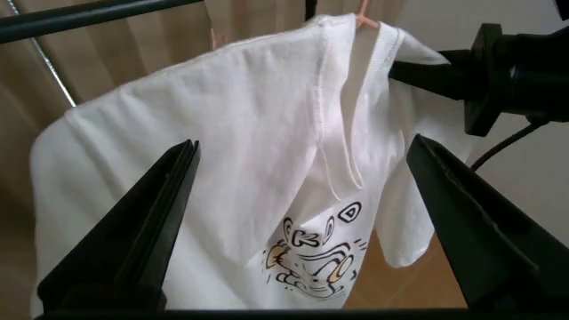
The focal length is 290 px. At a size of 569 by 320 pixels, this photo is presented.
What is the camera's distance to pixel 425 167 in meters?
0.147

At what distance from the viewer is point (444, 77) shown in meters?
0.217

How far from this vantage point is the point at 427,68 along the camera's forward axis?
0.219 meters

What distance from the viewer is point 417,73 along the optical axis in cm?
22.0

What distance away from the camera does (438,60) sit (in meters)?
0.220

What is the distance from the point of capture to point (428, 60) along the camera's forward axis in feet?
0.724

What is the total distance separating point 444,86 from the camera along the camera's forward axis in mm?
220
